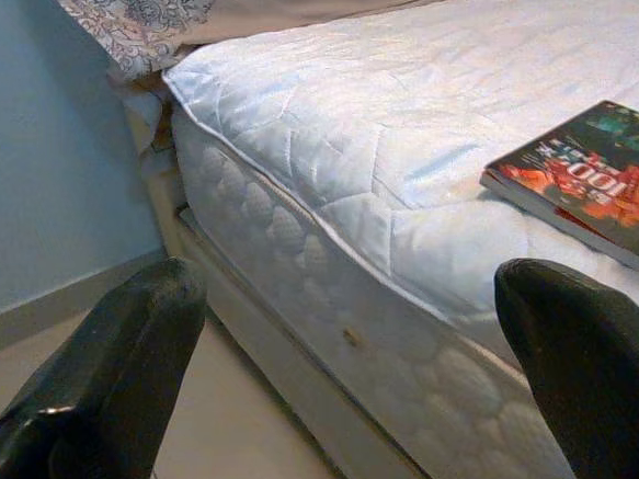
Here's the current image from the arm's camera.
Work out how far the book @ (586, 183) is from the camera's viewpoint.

The camera is 0.344 m from the book @ (586, 183).

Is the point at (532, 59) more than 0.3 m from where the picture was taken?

yep

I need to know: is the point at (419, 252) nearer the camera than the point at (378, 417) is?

yep

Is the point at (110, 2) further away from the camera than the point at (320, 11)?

nope

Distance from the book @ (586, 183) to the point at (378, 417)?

About 0.302 m.

